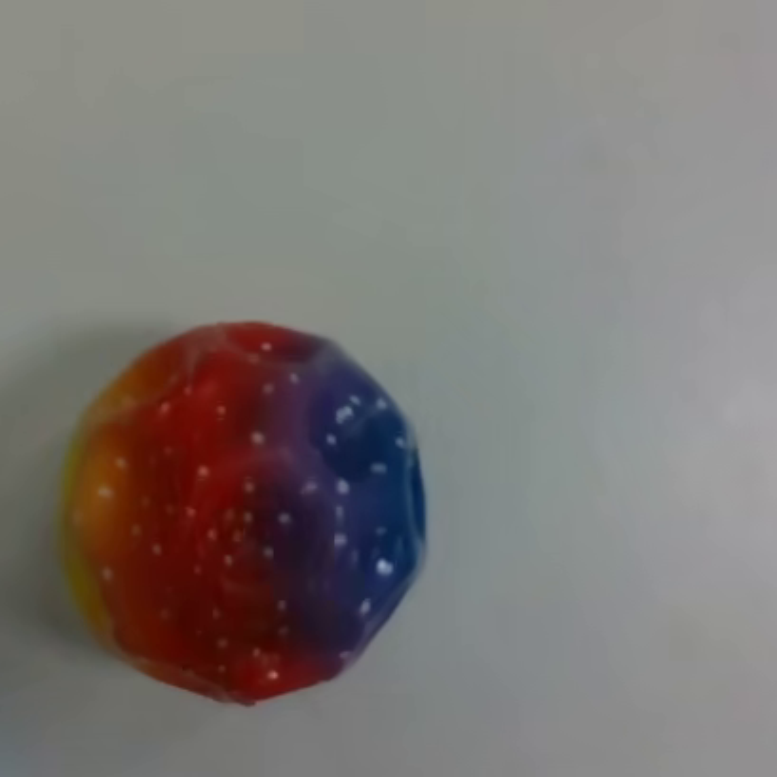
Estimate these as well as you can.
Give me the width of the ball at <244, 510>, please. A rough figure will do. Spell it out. Six centimetres
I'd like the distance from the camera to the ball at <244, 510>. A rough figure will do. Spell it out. Sixteen centimetres
